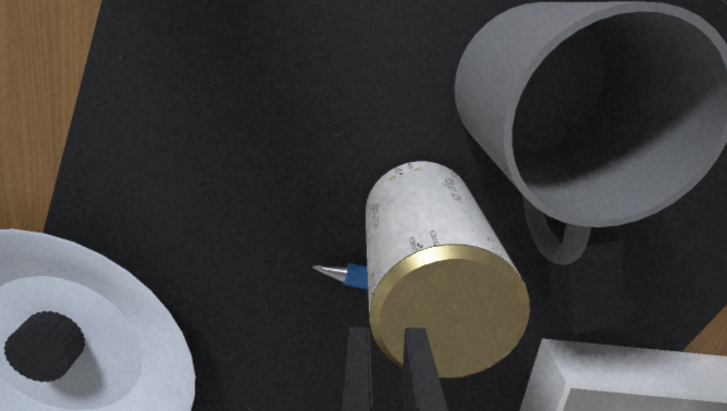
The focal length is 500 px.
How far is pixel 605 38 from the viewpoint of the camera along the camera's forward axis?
0.881ft

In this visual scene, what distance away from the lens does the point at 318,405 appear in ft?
1.240

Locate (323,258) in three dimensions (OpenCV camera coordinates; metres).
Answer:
(-0.027, 0.035, 0.332)

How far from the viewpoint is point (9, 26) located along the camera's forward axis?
277 millimetres

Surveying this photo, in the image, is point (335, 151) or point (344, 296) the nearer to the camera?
point (335, 151)

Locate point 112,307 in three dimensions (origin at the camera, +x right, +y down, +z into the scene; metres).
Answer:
(-0.175, 0.071, 0.339)

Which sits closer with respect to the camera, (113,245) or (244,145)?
(244,145)

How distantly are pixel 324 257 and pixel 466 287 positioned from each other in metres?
0.147

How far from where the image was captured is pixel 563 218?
208mm

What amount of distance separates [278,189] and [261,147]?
0.093ft

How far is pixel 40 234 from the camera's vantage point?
29.6 centimetres

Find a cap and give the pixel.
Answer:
[45,346]

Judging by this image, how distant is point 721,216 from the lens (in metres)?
0.324

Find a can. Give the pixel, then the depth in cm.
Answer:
[440, 272], 19.8 cm

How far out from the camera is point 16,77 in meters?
0.287

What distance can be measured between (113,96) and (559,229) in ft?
0.909

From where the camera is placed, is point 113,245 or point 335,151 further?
point 113,245

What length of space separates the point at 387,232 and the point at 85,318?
0.801 ft

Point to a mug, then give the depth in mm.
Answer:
(598, 110), 289 mm

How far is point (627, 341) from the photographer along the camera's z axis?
14.11 inches
